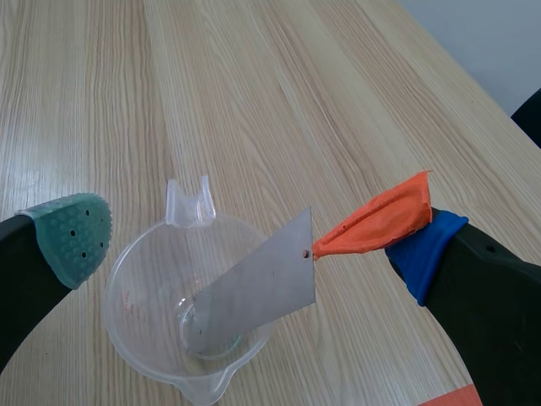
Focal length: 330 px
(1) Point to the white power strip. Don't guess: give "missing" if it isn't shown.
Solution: missing
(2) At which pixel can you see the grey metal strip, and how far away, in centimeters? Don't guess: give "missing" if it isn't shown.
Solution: (254, 296), 18 centimetres
